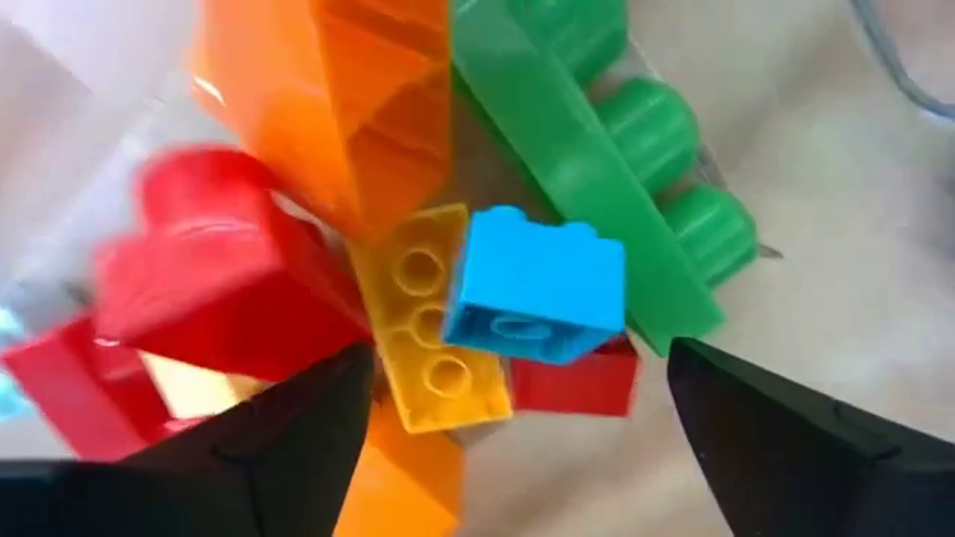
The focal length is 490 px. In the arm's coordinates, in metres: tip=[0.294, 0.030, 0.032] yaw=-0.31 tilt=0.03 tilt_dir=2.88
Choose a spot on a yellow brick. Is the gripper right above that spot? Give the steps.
Yellow brick: at (445, 379)
Going straight down, the gripper lands at: (526, 357)
Offset right in the picture ≈ -0.019 m
Offset up in the picture ≈ -0.011 m
Picture right, in the arm's axes = (cos(yaw), sin(yaw)) = (cos(-0.31), sin(-0.31)) = (0.952, -0.305)
Picture up, in the arm's axes = (-sin(yaw), cos(yaw)) = (0.305, 0.952)
Move = offset right × picture right + offset up × picture up = -0.019 × (0.952, -0.305) + (-0.011) × (0.305, 0.952) = (-0.021, -0.005) m
Target = tip + move = (0.294, 0.030) + (-0.021, -0.005) = (0.273, 0.025) m
Length of the move = √((-0.021)² + (-0.005)²) = 0.022 m
Lined up (within 0.02 m)? 0.022 ≥ 0.02, so no
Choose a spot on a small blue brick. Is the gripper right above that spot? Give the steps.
Small blue brick: at (534, 299)
Going straight down, the gripper lands at: (526, 357)
Offset right in the picture ≈ 0.000 m
Offset up in the picture ≈ 0.020 m
Picture right, in the arm's axes = (cos(yaw), sin(yaw)) = (cos(-0.31), sin(-0.31)) = (0.952, -0.305)
Picture up, in the arm's axes = (-sin(yaw), cos(yaw)) = (0.305, 0.952)
Move = offset right × picture right + offset up × picture up = 0.000 × (0.952, -0.305) + 0.020 × (0.305, 0.952) = (0.006, 0.019) m
Target = tip + move = (0.294, 0.030) + (0.006, 0.019) = (0.300, 0.049) m
Length of the move = √(0.006² + 0.019²) = 0.01992 m
Lined up (within 0.02 m)? 0.01992 < 0.02, so yes
